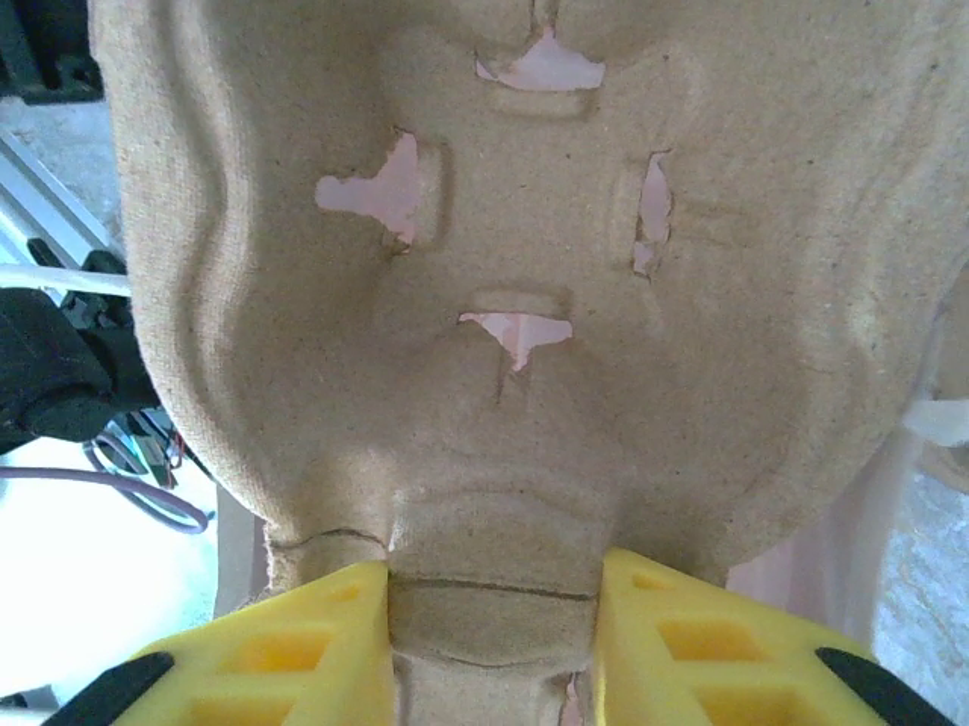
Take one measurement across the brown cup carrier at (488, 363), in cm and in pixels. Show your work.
Physical span ≈ 10.4 cm
Endpoints: (146, 363), (921, 363)
Span in pixels = 921 - 146 = 775 px
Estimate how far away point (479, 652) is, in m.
0.086
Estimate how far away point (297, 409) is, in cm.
9.2
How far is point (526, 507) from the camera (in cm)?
8.4
